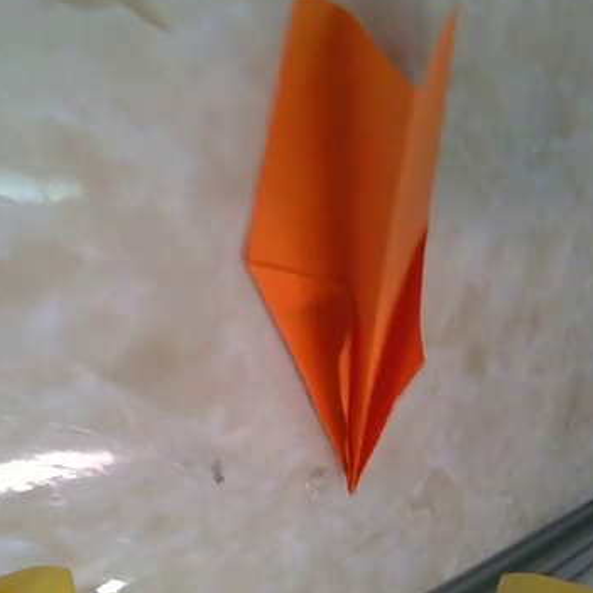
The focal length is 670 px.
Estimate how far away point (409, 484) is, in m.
0.363
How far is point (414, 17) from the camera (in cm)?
26.3
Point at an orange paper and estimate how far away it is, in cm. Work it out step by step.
Location: (343, 201)
Edge pixels: (323, 425), (361, 28)
Size in pixels = sqrt((361 - 323)^2 + (425 - 28)^2) = 399 px
True size: about 15.5 cm
Depth = focal length * true size / size in pixels = 670 * 15.5 / 399 = 26.0 cm
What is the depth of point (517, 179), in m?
0.356
